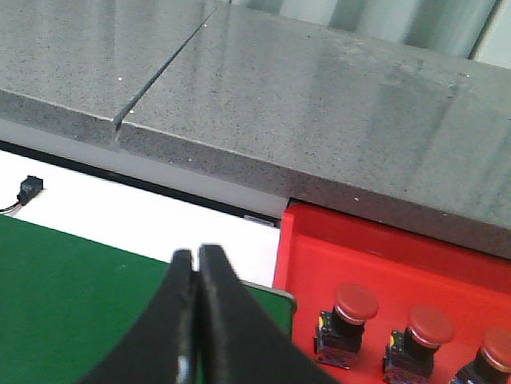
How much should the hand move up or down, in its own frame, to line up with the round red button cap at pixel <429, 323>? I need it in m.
down: 0.206 meters
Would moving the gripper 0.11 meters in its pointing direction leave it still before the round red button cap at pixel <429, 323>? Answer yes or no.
yes
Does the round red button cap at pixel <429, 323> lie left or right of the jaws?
right
